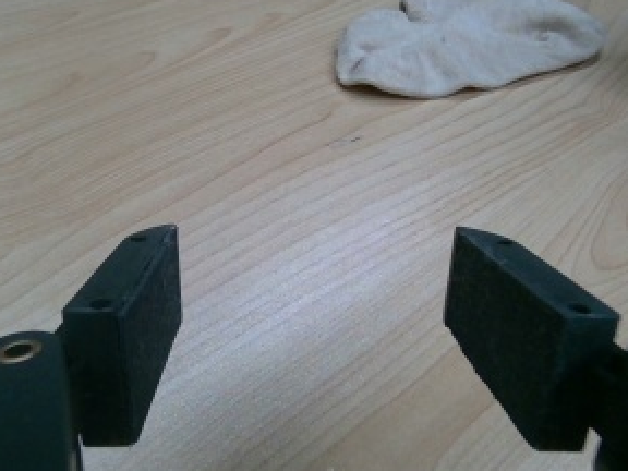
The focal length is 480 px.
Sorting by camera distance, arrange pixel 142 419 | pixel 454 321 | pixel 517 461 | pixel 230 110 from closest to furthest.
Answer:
pixel 142 419
pixel 454 321
pixel 517 461
pixel 230 110

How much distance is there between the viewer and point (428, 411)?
0.150 meters

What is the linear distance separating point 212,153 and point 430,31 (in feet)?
0.498

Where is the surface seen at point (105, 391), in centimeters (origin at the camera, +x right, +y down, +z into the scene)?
(-3.1, 2.3, 6.8)

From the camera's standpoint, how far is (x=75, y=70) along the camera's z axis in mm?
233

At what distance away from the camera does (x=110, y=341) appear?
6.6 cm

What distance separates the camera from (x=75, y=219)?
6.90 inches

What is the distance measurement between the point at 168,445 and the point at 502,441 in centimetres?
9.9

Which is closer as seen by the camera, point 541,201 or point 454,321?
point 454,321

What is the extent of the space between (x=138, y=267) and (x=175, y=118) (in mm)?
157

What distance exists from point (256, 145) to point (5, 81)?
13.2cm

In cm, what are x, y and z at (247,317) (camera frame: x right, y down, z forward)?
(-2.3, 2.8, 16.1)

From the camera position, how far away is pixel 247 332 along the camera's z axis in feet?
0.516

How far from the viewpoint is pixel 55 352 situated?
0.063 m

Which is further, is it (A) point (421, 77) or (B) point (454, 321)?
(A) point (421, 77)

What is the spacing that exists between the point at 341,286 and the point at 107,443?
0.112 metres

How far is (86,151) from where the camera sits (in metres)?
0.198

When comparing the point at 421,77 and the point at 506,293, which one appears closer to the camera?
the point at 506,293

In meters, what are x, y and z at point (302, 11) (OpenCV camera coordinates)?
(-0.008, -0.141, 0.298)

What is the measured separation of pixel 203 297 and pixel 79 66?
156 millimetres

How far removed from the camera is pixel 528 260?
8.9cm

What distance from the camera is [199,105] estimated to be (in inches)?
8.97

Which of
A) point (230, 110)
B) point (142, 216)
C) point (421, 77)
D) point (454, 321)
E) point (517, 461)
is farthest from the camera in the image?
point (421, 77)
